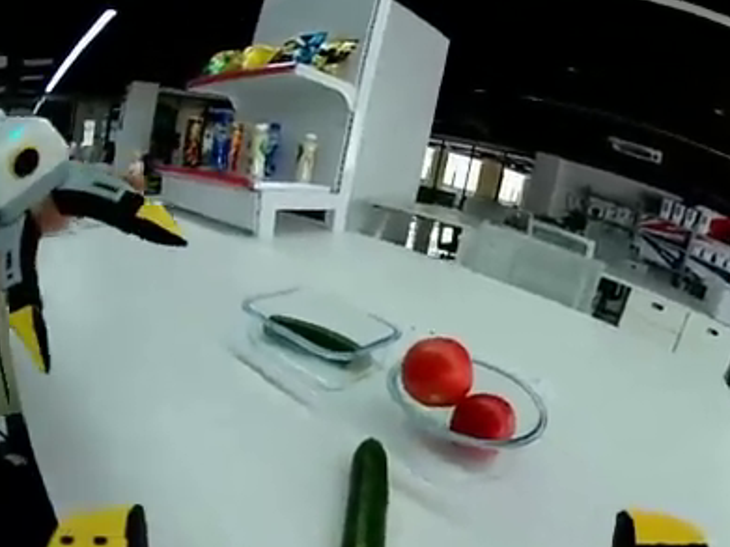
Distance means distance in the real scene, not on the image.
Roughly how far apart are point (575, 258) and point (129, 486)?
1263 mm

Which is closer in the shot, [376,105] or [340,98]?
[340,98]

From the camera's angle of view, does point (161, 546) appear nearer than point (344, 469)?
Yes

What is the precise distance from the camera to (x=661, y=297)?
183.8cm

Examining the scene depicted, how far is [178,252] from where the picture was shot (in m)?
0.889

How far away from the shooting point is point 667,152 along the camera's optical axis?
442.3 centimetres

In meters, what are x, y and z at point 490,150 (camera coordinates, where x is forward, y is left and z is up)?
(5.585, -1.870, 1.918)

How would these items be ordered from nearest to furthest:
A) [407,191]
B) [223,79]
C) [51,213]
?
1. [51,213]
2. [223,79]
3. [407,191]

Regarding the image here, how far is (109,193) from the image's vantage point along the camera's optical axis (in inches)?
10.05

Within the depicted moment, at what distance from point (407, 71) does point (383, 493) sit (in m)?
3.459

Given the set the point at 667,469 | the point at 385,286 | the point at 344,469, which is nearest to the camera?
the point at 344,469

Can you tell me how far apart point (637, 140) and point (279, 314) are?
20.282 ft

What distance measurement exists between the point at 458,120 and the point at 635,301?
4517 millimetres

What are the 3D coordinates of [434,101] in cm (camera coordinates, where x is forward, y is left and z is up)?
(356.3, -65.7, 170.2)

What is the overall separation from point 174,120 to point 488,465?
687.4 centimetres

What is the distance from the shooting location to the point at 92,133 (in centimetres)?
528.1

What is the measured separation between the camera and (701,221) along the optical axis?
4.402 metres

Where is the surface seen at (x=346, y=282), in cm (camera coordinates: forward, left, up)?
(86.7, 4.1, -2.0)

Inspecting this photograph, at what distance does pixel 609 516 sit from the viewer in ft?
0.946

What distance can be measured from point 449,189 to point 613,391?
5.591m

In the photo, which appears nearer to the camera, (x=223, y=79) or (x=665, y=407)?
(x=665, y=407)

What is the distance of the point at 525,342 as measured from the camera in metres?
0.717

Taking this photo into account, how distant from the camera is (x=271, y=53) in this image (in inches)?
47.98
